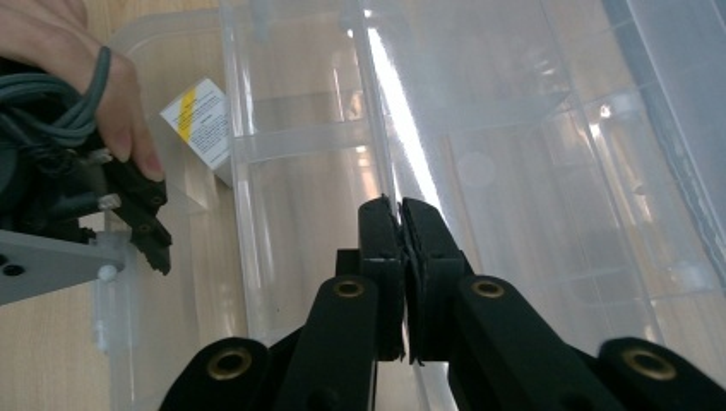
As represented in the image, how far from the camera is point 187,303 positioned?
281 millimetres

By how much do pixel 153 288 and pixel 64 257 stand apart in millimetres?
162

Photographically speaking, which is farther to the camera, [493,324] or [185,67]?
[185,67]

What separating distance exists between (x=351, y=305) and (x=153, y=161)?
151 mm

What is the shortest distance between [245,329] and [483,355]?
0.26m

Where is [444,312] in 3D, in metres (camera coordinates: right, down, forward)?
(0.017, 0.023, 0.078)

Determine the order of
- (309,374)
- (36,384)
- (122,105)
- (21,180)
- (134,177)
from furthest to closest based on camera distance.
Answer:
(36,384) → (134,177) → (122,105) → (21,180) → (309,374)

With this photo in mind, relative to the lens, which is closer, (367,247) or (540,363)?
(540,363)

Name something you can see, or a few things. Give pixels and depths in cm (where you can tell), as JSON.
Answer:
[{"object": "lid", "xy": [382, 95]}, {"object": "yellow-and-white label", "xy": [201, 120], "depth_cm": 26.8}]

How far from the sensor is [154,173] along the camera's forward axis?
0.18 metres

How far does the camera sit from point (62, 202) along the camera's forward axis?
0.403 feet

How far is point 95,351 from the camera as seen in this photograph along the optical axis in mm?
268

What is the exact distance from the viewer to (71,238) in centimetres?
13.4

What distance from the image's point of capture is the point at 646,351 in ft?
0.19

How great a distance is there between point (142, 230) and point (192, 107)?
0.11m

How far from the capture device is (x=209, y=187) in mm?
305

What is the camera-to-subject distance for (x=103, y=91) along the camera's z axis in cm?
12.5

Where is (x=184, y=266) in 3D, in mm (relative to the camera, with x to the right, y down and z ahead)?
(-138, 47, 288)
